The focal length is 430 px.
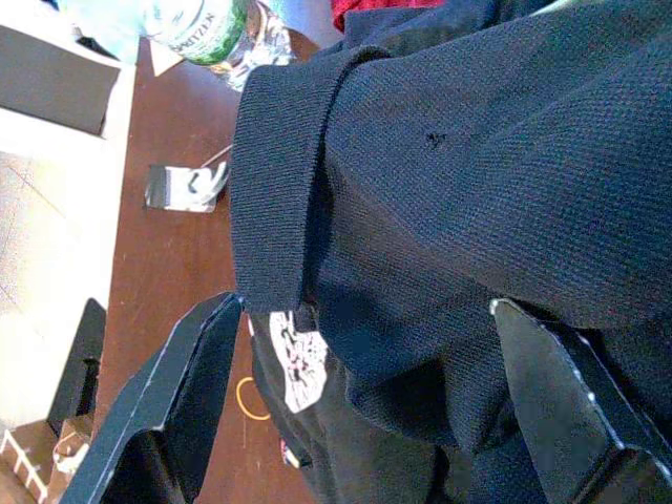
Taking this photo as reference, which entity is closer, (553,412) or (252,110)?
(553,412)

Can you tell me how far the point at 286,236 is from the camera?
0.13 meters

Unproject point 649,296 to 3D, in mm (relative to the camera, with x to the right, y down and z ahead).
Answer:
(54, 8, 73)

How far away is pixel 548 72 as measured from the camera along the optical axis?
9.1 cm

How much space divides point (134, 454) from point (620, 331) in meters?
0.09

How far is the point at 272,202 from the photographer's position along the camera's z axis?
0.419 feet

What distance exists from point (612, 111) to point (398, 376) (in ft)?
0.30

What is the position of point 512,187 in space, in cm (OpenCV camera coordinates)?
(3.2, -1.1, 7.7)

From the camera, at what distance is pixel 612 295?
7.5 centimetres

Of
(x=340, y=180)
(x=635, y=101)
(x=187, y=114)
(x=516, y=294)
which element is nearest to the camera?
(x=635, y=101)

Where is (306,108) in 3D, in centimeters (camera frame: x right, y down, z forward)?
(-0.9, -4.1, 12.4)

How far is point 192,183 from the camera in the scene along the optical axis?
44.7 centimetres

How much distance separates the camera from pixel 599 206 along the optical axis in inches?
2.77

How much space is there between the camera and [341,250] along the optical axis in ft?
0.43

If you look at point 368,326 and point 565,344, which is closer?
point 565,344

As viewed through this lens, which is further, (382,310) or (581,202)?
(382,310)

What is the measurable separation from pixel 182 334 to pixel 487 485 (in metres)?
0.09

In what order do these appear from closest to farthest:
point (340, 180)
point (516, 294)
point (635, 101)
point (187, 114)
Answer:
point (635, 101) → point (516, 294) → point (340, 180) → point (187, 114)

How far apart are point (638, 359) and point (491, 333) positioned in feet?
0.12

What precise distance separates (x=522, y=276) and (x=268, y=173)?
0.256 ft

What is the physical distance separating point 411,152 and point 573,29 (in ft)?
0.14

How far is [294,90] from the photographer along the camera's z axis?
0.422ft

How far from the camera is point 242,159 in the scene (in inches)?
5.26
